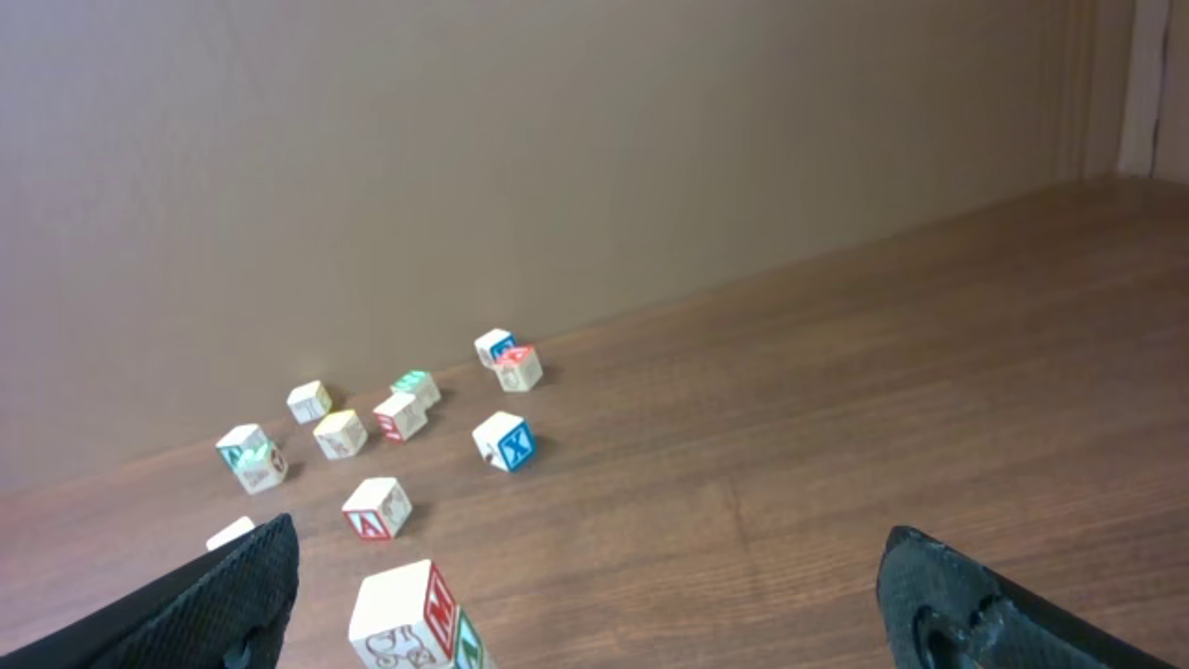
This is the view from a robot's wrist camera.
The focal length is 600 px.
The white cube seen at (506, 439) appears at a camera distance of 444 millimeters.
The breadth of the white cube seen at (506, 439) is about 41 millimeters.
